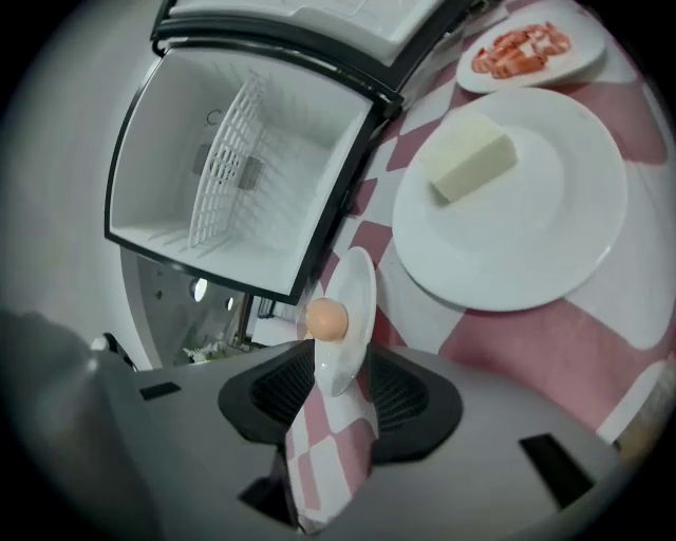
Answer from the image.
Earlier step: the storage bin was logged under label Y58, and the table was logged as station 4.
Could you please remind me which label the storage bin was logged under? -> The storage bin was logged under label Y58.
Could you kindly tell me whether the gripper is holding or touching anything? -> The gripper's jaws are open around the near plate with the egg, but it isn't clear whether they are touching it.
At what distance from the camera does the egg plate near [356, 292] appear? Use mm. Return JSON. -> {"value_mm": 153}
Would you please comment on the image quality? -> Slightly soft, with dark fisheye corners.
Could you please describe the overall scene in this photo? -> A table with a red-and-white checkered cloth holds white plates with different foods, including an egg, a pale block and some reddish-pink pieces. Beside them is an open white container with dark edges and a slotted divider inside. The jaws of a gripper reach in from the bottom of the view.
what depth is the point at [264, 342] at
Use mm. Return JSON. -> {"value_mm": 335}
